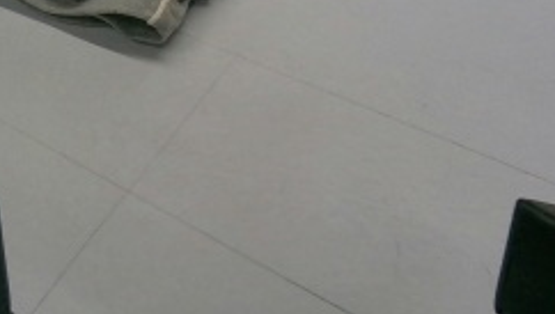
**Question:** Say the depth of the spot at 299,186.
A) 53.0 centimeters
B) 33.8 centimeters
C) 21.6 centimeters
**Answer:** C)

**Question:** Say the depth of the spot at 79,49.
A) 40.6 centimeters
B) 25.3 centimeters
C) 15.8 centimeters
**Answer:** B)

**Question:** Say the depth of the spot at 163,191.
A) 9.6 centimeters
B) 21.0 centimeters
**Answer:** B)

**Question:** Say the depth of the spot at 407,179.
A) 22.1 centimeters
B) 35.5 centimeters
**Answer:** A)

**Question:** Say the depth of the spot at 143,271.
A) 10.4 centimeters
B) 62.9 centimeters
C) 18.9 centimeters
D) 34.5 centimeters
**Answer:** C)

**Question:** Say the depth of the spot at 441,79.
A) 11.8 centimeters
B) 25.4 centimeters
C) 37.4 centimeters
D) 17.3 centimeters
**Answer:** B)

